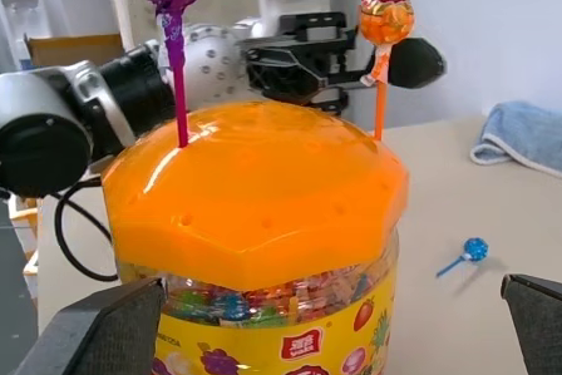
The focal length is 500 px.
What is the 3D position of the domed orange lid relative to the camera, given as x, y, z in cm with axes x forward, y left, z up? [19.1, 1.0, 2.7]
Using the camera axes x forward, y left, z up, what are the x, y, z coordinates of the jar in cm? [18.5, 1.6, 1.5]
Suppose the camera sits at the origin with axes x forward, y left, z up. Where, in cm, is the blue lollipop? [50.9, -17.6, 1.6]
